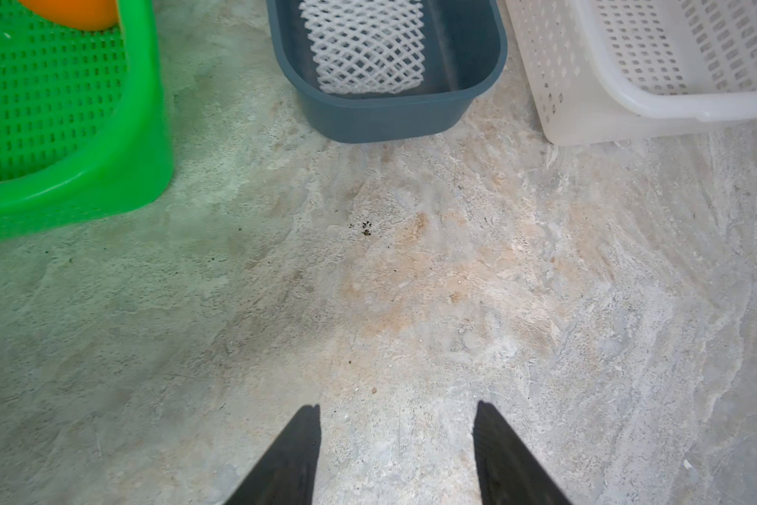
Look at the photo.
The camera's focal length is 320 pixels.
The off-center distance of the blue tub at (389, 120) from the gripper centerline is 0.3 inches to the left.
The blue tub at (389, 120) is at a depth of 8.8 inches.
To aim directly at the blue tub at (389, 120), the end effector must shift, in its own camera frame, up.
